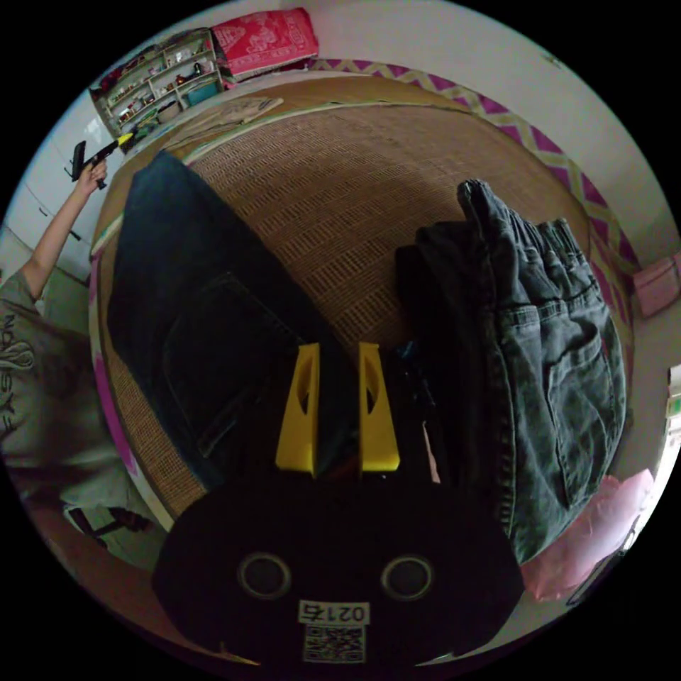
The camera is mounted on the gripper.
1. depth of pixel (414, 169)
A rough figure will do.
24cm
